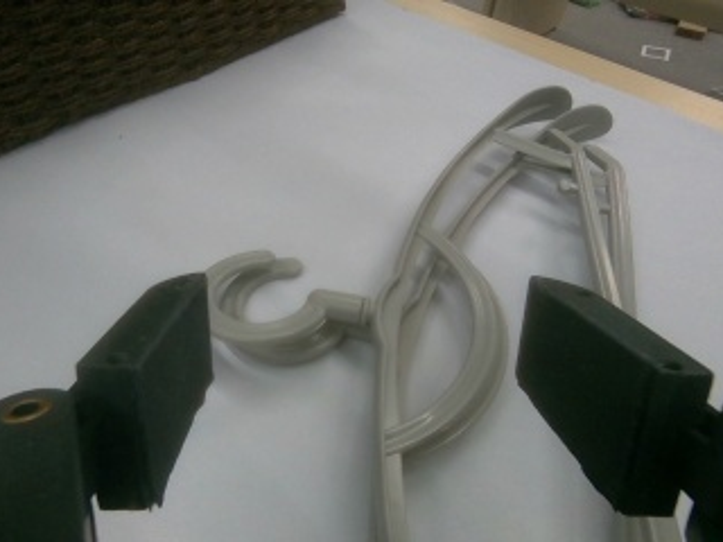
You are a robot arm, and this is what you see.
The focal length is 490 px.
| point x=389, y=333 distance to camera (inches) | 8.4 |
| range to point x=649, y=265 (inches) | 11.2 |
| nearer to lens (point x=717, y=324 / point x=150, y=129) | point x=717, y=324 |
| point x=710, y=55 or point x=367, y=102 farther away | point x=710, y=55 |
